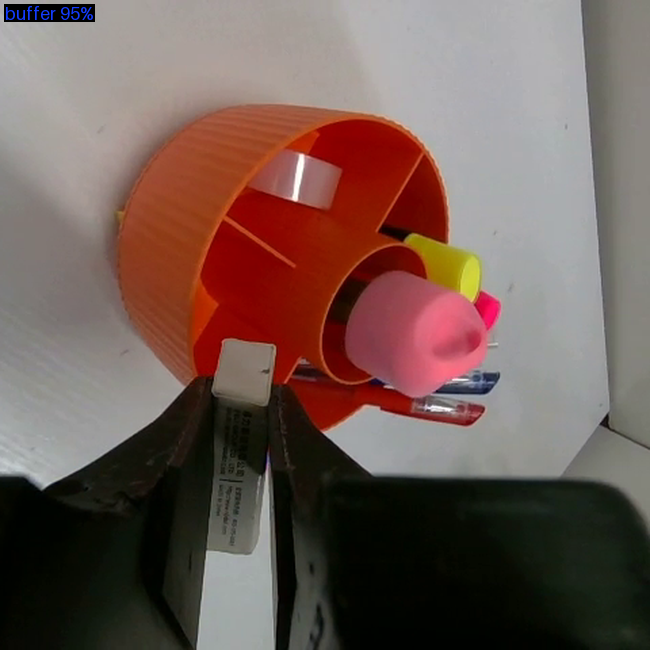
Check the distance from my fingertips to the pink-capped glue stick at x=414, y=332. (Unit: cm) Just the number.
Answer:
6.6
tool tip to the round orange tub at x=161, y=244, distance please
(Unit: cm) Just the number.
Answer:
7.9
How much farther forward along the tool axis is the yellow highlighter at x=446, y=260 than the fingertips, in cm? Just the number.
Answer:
7.9
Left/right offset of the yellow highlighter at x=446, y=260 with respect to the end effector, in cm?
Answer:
right 8.0
